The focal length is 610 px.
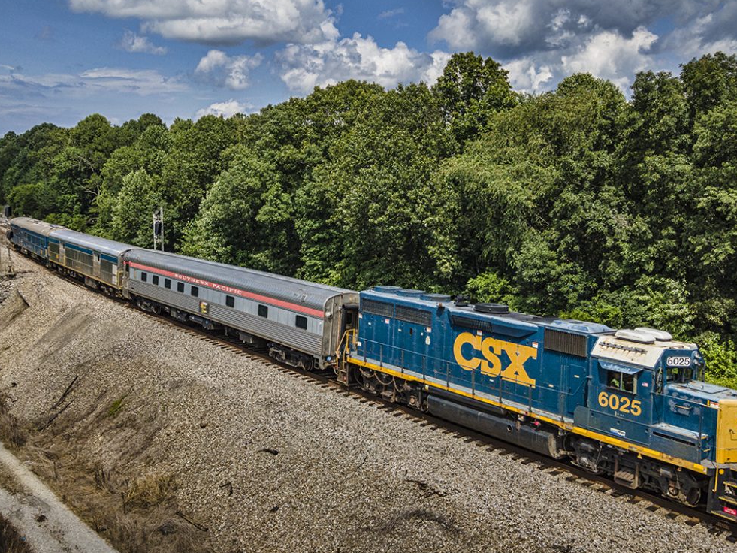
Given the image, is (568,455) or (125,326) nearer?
(568,455)

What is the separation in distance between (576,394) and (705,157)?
41.9ft

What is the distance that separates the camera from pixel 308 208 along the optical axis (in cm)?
3902

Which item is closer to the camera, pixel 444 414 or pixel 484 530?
pixel 484 530

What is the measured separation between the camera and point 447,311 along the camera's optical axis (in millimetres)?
18701

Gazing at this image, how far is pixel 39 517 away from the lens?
54.9 ft

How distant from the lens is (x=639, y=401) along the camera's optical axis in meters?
13.3

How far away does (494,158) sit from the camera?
2974cm

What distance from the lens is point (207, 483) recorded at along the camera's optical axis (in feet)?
55.3

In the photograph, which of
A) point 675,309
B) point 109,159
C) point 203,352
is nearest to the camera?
point 675,309

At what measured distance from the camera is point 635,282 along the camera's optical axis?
76.8 feet

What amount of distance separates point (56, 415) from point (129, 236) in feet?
128

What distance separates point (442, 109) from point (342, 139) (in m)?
7.03

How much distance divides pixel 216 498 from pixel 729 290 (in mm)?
18953

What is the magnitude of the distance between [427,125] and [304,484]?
1012 inches

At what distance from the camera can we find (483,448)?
16408 millimetres

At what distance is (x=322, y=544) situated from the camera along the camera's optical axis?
12.9 metres

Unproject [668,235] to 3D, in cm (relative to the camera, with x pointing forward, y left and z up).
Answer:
(2255, -1133, 155)

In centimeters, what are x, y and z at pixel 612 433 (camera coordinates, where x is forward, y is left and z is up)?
(1376, -564, -363)

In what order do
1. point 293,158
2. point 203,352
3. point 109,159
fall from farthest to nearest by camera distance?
1. point 109,159
2. point 293,158
3. point 203,352

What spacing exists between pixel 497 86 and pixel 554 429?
100.0ft

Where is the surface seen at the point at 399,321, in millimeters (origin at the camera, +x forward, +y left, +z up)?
(20286, -1037, -1520)

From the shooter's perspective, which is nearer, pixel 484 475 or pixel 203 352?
pixel 484 475
